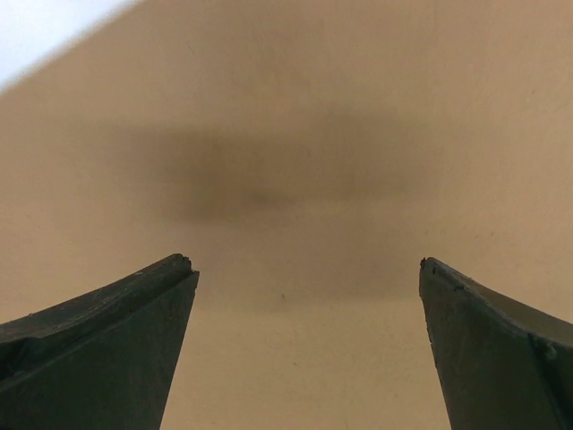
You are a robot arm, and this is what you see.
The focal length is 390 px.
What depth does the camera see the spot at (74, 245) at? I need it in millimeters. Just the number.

197

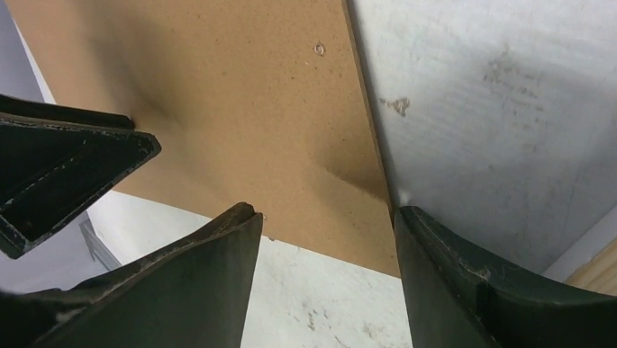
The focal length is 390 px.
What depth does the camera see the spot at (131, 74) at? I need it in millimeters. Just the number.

262

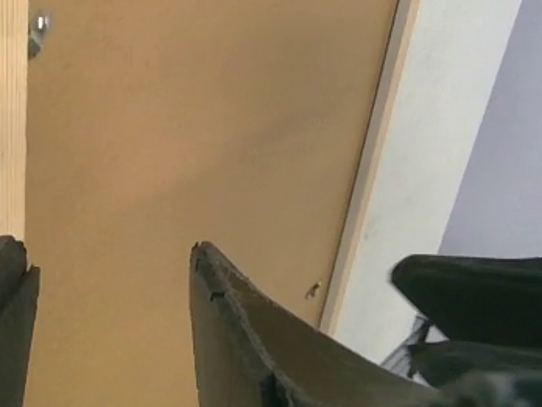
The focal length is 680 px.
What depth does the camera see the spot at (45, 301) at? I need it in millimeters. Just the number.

266

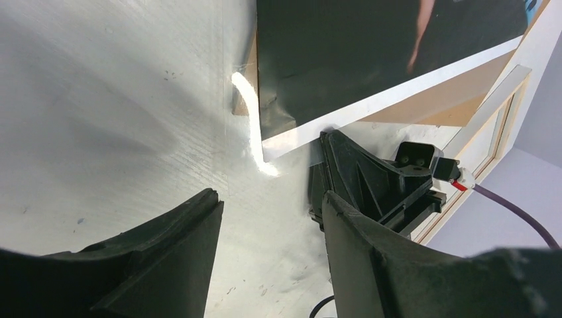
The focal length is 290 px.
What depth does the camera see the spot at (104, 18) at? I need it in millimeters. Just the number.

103

